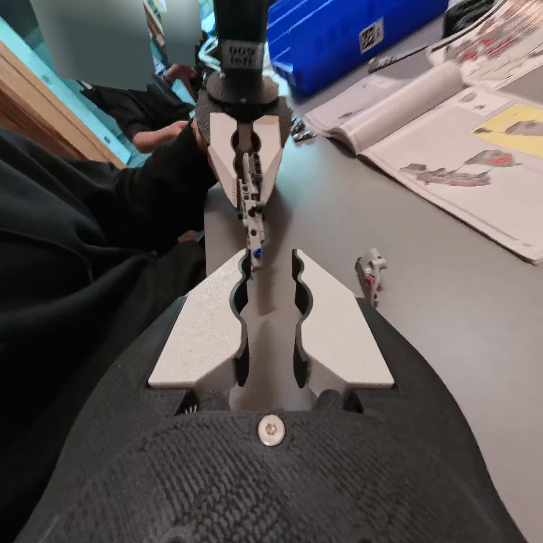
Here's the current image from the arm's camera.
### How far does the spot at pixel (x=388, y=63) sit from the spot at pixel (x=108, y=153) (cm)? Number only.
84.1

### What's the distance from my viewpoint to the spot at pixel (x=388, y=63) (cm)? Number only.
37.1

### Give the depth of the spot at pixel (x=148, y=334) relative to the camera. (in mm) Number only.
76

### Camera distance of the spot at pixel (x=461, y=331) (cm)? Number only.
13.2

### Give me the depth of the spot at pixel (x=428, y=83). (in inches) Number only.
9.8

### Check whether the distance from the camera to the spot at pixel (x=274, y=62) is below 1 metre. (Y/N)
Y.

